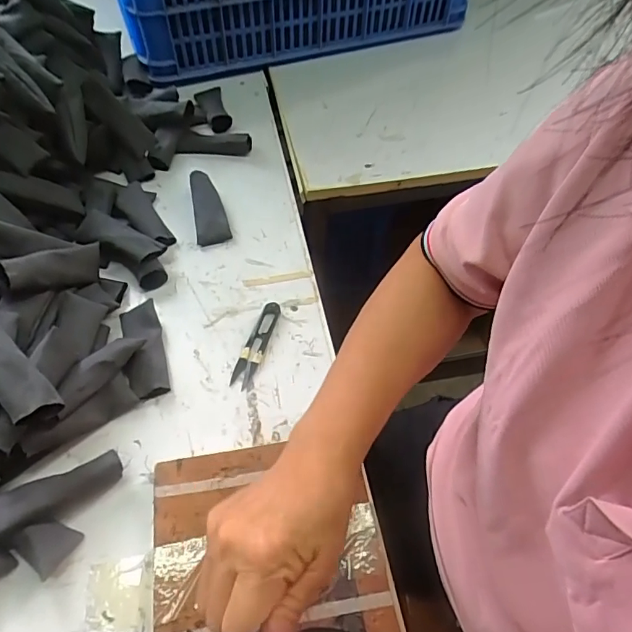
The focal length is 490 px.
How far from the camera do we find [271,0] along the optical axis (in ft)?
2.30

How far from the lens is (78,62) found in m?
0.65

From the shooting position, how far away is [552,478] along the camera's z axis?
0.29 m

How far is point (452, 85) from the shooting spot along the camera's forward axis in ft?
2.65

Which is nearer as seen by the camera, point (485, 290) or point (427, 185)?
point (485, 290)

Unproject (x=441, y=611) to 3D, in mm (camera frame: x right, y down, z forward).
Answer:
(124, 293, 483)

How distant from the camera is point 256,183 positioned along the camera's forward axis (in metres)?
0.67

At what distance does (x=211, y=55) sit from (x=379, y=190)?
339 millimetres

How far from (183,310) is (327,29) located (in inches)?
20.66

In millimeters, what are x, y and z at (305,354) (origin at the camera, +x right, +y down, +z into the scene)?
(-11, 40, 506)

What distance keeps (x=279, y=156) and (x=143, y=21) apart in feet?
0.87

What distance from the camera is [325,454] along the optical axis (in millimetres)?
285

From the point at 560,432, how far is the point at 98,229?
0.49m

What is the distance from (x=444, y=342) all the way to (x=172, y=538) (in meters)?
0.27

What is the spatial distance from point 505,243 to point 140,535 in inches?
14.15

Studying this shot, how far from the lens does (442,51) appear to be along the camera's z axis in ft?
2.74

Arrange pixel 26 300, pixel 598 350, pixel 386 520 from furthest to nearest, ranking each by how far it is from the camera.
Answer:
1. pixel 386 520
2. pixel 26 300
3. pixel 598 350

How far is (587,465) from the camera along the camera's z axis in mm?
247

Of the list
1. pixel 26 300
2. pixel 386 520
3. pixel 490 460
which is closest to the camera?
pixel 490 460

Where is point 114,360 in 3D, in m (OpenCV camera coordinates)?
(-0.188, 0.042, 0.450)

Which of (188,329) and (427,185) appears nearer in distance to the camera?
(188,329)

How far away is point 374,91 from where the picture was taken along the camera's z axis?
74.3 centimetres
